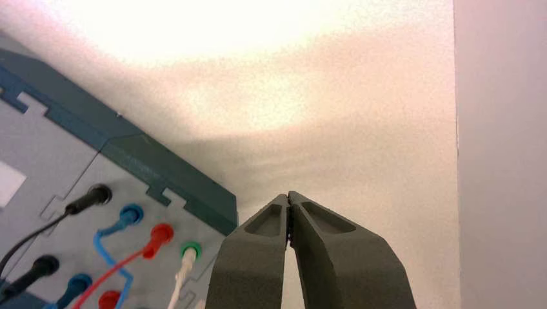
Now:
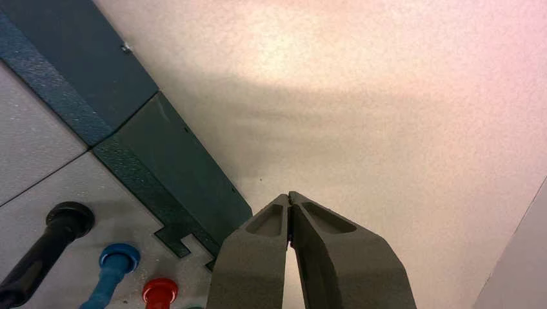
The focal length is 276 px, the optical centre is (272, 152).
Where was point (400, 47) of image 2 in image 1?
[279, 105]
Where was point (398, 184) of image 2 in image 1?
[321, 200]
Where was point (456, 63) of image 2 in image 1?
[324, 104]
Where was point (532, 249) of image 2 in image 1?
[471, 233]
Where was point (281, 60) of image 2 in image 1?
[201, 132]
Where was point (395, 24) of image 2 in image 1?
[269, 93]
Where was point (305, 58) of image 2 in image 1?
[216, 127]
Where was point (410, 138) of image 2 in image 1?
[315, 162]
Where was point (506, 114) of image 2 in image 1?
[385, 128]
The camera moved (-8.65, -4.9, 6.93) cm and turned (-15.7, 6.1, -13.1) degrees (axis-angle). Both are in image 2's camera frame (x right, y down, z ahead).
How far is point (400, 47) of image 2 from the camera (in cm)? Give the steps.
Same point in image 1: (279, 105)
Lens distortion: small
Without the rotation = (279, 105) rotated by (15.7, -6.1, 13.1) degrees = (270, 21)
Disparity in x = 270 - 400 = -130 px
Pixels from centre = 270 - 272 = -2 px
Depth = (focal length * move right - pixels from centre * move ahead) / disparity = (276 * (-8.65) - (-2) * 6.93) / (-130) = (-2387.4 - (-13.86)) / (-130) = -2373.54 / (-130) = 18.3 cm
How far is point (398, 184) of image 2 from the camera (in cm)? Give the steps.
Same point in image 1: (321, 200)
Lens distortion: small
Without the rotation = (321, 200) rotated by (15.7, -6.1, 13.1) degrees = (287, 131)
Disparity in x = 287 - 398 = -111 px
Pixels from centre = 287 - 272 = 15 px
Depth = (focal length * move right - pixels from centre * move ahead) / disparity = (276 * (-8.65) - 15 * 6.93) / (-111) = (-2387.4 - 103.95) / (-111) = -2491.35 / (-111) = 22.4 cm
